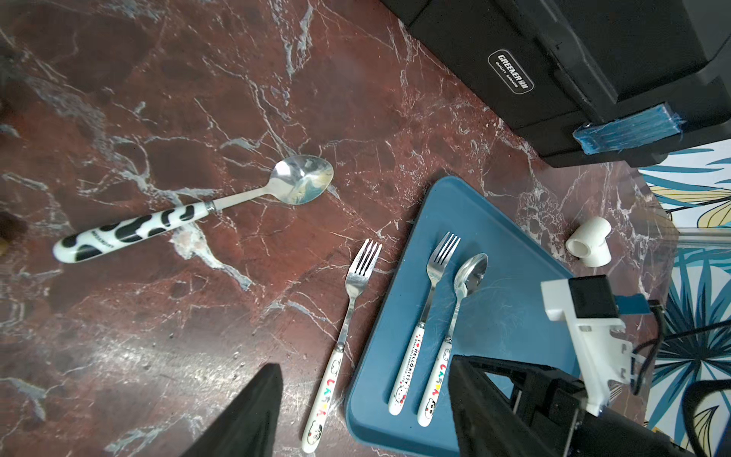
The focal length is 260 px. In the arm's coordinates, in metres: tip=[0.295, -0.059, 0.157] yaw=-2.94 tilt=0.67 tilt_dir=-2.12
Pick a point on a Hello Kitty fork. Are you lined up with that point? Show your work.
Hello Kitty fork: pixel (361, 267)
Where the gripper would land if lowered vertically: (286, 291)
Error right in the picture ≈ 0.069 m
Error up in the picture ≈ 0.015 m
Picture right, in the arm's axes = (cos(yaw), sin(yaw)) = (cos(-2.94), sin(-2.94)) = (-0.980, -0.200)
Picture up, in the arm's axes = (-sin(yaw), cos(yaw)) = (0.200, -0.980)
Move = error right × picture right + error up × picture up = 0.069 × (-0.980, -0.200) + 0.015 × (0.200, -0.980) = (-0.065, -0.029) m
New position = tip + move = (0.295, -0.059) + (-0.065, -0.029) = (0.230, -0.088) m
Distance to move = √((-0.065)² + (-0.029)²) = 0.071 m
Lined up (within 0.02 m)? 0.071 ≥ 0.02, so no
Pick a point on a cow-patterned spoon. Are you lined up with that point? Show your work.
Cow-patterned spoon: pixel (300, 178)
Where the gripper would land if lowered vertically: (286, 291)
Error right in the picture ≈ 0.005 m
Error up in the picture ≈ 0.087 m
Picture right, in the arm's axes = (cos(yaw), sin(yaw)) = (cos(-2.94), sin(-2.94)) = (-0.980, -0.200)
Picture up, in the arm's axes = (-sin(yaw), cos(yaw)) = (0.200, -0.980)
Move = error right × picture right + error up × picture up = 0.005 × (-0.980, -0.200) + 0.087 × (0.200, -0.980) = (0.012, -0.086) m
New position = tip + move = (0.295, -0.059) + (0.012, -0.086) = (0.307, -0.145) m
Distance to move = √(0.012² + (-0.086)²) = 0.087 m
Lined up (within 0.02 m)? 0.087 ≥ 0.02, so no
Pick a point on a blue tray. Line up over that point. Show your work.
Blue tray: pixel (506, 327)
Where the gripper would land if lowered vertically: (286, 291)
Error right in the picture ≈ 0.273 m
Error up in the picture ≈ -0.071 m
Picture right, in the arm's axes = (cos(yaw), sin(yaw)) = (cos(-2.94), sin(-2.94)) = (-0.980, -0.200)
Picture up, in the arm's axes = (-sin(yaw), cos(yaw)) = (0.200, -0.980)
Move = error right × picture right + error up × picture up = 0.273 × (-0.980, -0.200) + (-0.071) × (0.200, -0.980) = (-0.282, 0.015) m
New position = tip + move = (0.295, -0.059) + (-0.282, 0.015) = (0.013, -0.044) m
Distance to move = √((-0.282)² + 0.015²) = 0.282 m
Already lined up (within 0.02 m)? 0.282 ≥ 0.02, so no
